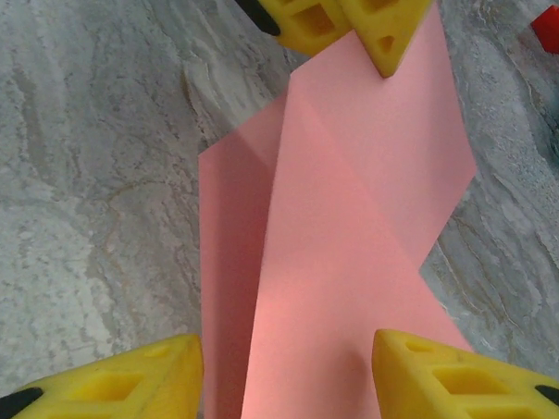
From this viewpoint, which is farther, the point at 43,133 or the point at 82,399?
the point at 43,133

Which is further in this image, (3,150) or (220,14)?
(220,14)

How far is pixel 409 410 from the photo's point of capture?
0.07 m

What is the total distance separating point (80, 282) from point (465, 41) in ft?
0.93

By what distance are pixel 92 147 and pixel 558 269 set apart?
0.24 meters

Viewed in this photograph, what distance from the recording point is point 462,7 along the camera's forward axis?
0.27m

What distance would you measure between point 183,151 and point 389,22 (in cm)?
8.5

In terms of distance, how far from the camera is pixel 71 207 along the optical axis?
4.65 inches

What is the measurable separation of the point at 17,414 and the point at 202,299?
66mm

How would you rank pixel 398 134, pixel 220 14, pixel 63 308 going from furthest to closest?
pixel 220 14 > pixel 398 134 > pixel 63 308

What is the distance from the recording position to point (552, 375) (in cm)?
16.6

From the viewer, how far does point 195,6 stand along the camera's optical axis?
173mm

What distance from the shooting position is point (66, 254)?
0.11 m

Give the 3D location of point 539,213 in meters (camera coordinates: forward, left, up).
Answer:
(0.210, -0.154, -0.002)

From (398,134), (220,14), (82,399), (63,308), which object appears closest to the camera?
(82,399)

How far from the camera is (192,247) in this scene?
0.13 m

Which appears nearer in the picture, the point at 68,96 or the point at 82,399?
the point at 82,399

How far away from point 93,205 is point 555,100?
1.067 ft

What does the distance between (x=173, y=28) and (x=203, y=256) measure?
10.6 centimetres

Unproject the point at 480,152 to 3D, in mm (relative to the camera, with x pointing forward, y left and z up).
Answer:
(212, -120, 34)

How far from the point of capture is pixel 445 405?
0.06 m

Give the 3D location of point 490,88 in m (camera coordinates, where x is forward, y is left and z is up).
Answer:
(0.245, -0.145, 0.083)

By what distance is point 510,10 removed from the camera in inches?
12.04
